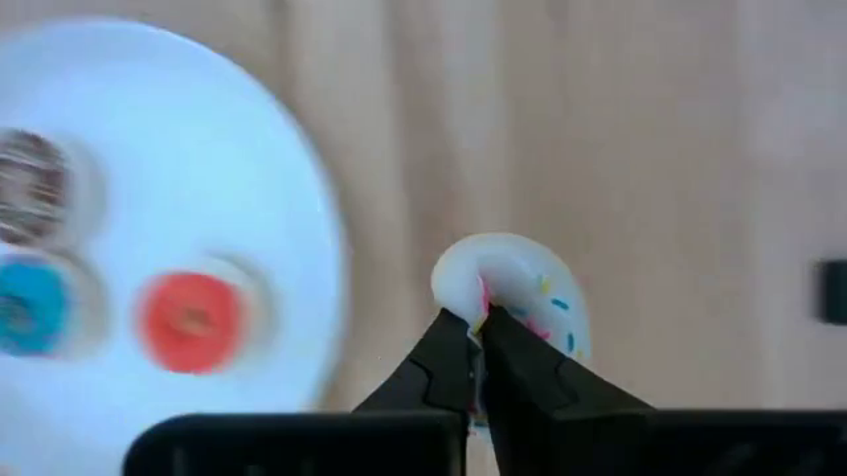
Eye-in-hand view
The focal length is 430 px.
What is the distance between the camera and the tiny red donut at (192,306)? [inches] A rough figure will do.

7 inches

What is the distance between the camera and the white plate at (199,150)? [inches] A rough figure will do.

7 inches

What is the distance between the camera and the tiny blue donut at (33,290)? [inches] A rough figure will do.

7 inches

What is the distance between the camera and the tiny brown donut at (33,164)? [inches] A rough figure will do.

7 inches

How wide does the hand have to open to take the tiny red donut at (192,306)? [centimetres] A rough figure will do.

4 centimetres

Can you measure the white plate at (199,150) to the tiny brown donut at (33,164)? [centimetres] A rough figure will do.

7 centimetres

